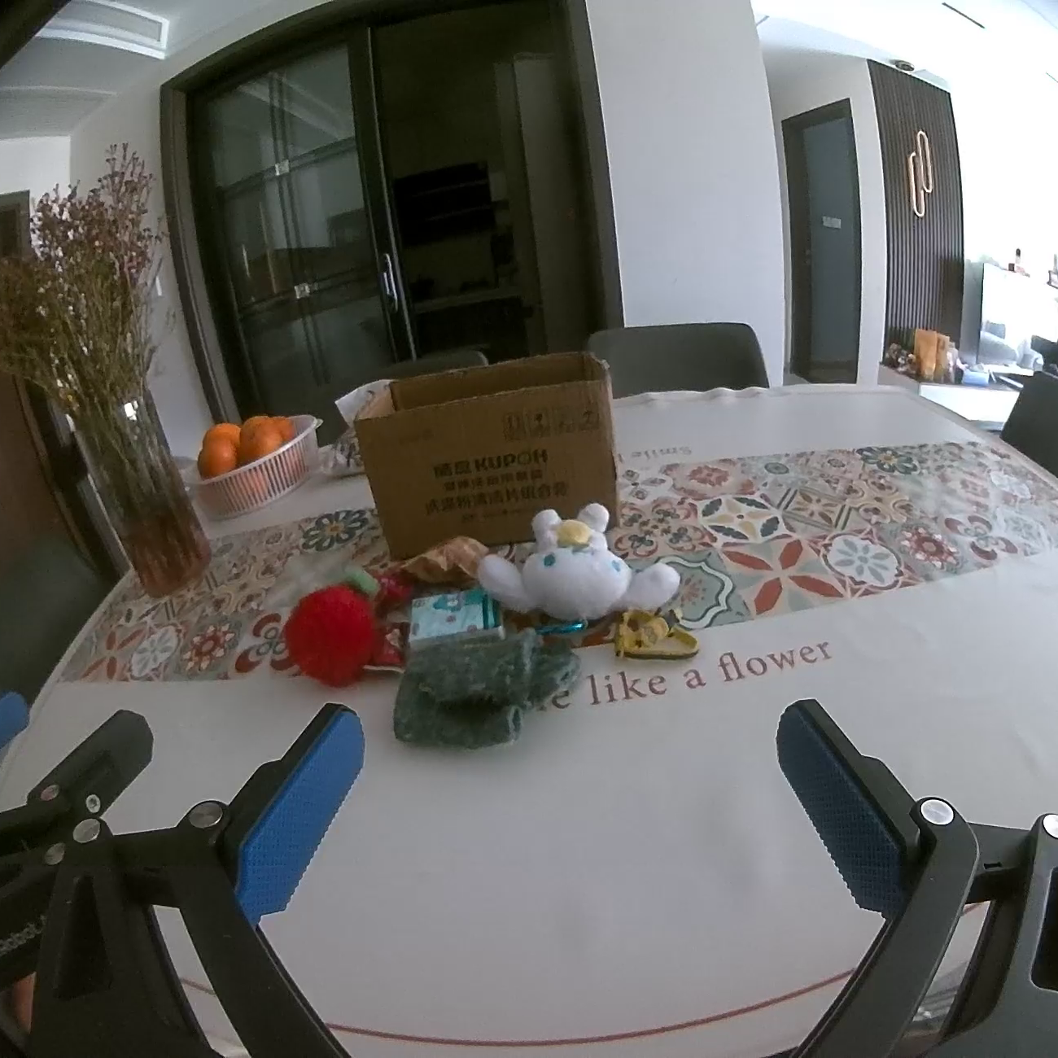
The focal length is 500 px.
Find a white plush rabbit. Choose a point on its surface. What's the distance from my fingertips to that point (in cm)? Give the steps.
Where the fingertips would meet: at (572, 698), depth ~ 12.9 cm
White plush rabbit: at (571, 578), depth ~ 35.7 cm
Ahead = object depth - fingertip depth = 35.7 - 12.9 = 22.8 cm
Right of the fingertips ~ 0.1 cm
Down from the fingertips ~ -2.4 cm
Total distance = sqrt(ahead**2 + right**2 + down**2) = sqrt(22.8**2 + 0.1**2 + (-2.4)**2) = 22.9 cm
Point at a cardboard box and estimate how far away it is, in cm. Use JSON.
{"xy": [463, 453], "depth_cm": 42.9}
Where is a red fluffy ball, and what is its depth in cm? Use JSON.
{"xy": [332, 622], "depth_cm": 33.0}
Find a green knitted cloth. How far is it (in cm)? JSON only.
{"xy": [463, 696], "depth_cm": 29.6}
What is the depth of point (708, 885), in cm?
21.3
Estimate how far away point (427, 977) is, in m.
0.18
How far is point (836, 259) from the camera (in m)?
2.43
